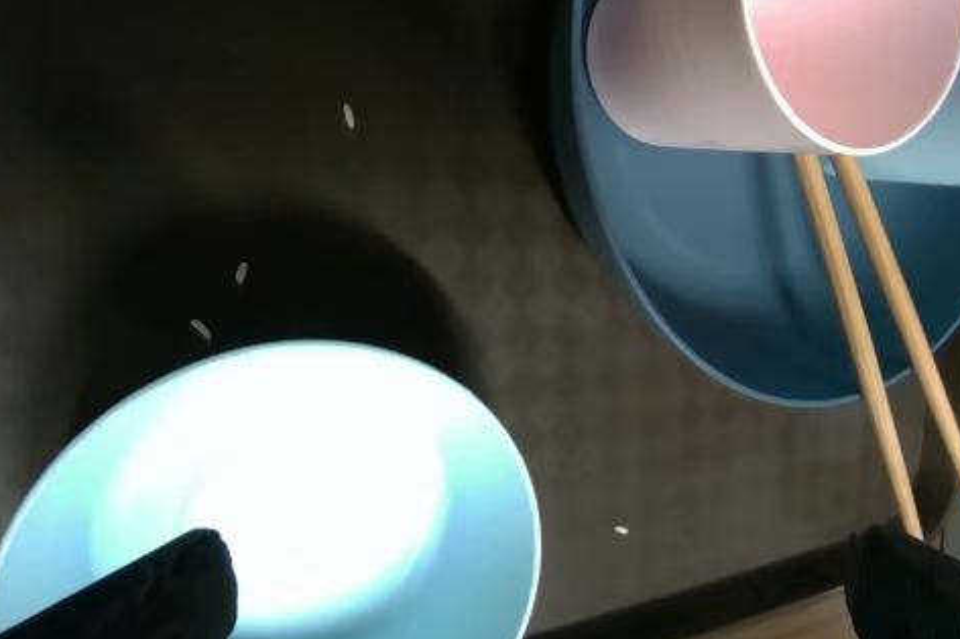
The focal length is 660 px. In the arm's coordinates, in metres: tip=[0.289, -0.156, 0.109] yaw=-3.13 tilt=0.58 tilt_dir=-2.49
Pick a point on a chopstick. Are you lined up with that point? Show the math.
Chopstick: at (849, 178)
Going straight down, the gripper lands at: (359, 403)
Offset right in the image ≈ 0.156 m
Offset up in the image ≈ 0.068 m
Image right, in the arm's axes = (cos(yaw), sin(yaw)) = (cos(-3.13), sin(-3.13)) = (-1.000, -0.012)
Image up, in the arm's axes = (-sin(yaw), cos(yaw)) = (0.012, -1.000)
Move = offset right × image right + offset up × image up = 0.156 × (-1.000, -0.012) + 0.068 × (0.012, -1.000) = (-0.155, -0.070) m
Goal = tip + move = (0.289, -0.156) + (-0.155, -0.070) = (0.134, -0.226) m
Distance to move = √((-0.155)² + (-0.070)²) = 0.170 m
Lined up (within 0.02 m)? 0.170 ≥ 0.02, so no
